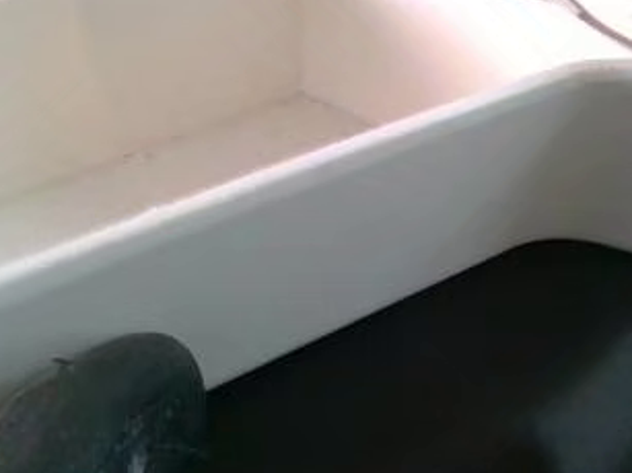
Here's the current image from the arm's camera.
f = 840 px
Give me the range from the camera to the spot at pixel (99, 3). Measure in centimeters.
13.4 cm

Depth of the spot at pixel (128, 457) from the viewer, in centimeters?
7.3 cm

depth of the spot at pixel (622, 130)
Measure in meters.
0.112 m

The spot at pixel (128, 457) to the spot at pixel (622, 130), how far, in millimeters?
77 mm

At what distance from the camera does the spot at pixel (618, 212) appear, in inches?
4.8 in

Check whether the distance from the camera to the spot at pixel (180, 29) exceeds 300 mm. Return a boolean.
false

